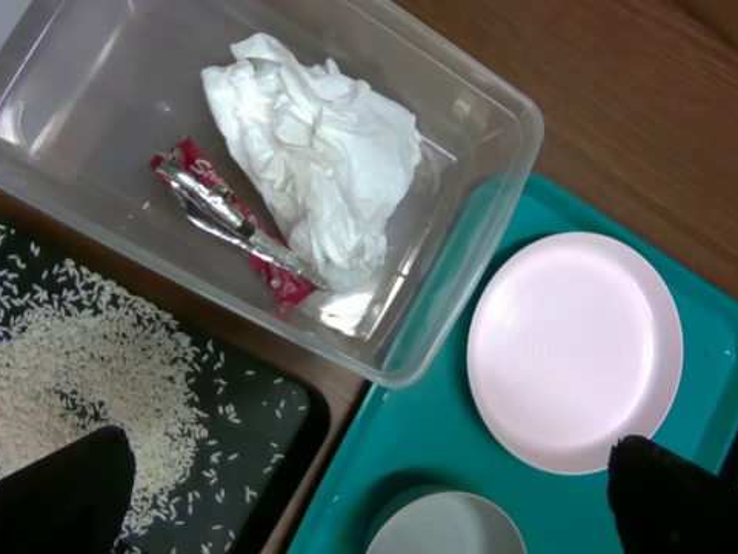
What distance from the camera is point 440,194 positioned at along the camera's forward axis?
0.377 meters

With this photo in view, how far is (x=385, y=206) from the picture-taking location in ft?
1.130

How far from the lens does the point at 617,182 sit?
0.415 meters

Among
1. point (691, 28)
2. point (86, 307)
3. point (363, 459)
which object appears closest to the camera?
point (86, 307)

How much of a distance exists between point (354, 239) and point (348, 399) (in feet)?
0.400

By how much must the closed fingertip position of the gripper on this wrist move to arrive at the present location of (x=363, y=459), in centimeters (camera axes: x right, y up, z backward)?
(-0.4, -10.0, -27.3)

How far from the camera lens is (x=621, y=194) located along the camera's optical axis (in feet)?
1.365

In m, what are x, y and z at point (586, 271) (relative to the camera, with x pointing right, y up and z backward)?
(0.174, 0.004, -0.397)

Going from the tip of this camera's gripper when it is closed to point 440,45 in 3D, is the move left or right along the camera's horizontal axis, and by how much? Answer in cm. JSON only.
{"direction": "right", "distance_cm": 4.0}

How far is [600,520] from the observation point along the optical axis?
40.5cm

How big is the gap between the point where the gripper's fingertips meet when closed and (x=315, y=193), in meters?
0.239

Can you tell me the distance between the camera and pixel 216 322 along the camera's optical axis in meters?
0.349

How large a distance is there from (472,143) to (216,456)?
28.7cm

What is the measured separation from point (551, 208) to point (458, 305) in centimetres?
17.2

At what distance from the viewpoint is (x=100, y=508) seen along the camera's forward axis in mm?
85

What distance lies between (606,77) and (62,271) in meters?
0.441

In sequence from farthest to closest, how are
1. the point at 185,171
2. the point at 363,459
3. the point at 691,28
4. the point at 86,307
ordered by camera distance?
the point at 691,28, the point at 363,459, the point at 86,307, the point at 185,171

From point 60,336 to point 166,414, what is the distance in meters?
0.086

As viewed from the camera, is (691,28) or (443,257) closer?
(443,257)

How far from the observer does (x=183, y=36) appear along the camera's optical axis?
344mm

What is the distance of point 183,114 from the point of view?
1.126 feet

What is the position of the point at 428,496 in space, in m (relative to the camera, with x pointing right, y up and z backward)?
(0.042, -0.156, -0.354)

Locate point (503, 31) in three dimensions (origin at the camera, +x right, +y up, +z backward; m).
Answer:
(0.108, 0.196, -0.397)

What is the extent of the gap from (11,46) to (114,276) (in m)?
0.152

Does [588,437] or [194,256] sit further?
[588,437]

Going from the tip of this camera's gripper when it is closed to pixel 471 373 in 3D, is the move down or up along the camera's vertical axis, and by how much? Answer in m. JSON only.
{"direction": "down", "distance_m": 0.037}

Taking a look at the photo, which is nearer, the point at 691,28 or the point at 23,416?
the point at 23,416
